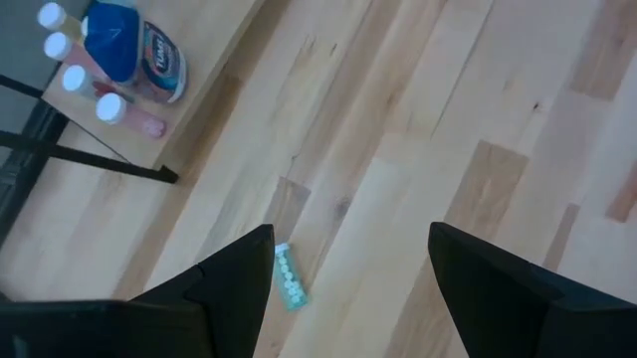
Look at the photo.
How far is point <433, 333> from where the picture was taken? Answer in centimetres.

29.4 cm

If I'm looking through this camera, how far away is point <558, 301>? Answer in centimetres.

5.7 cm

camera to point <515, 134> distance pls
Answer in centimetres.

30.7 cm

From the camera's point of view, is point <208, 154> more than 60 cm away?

no

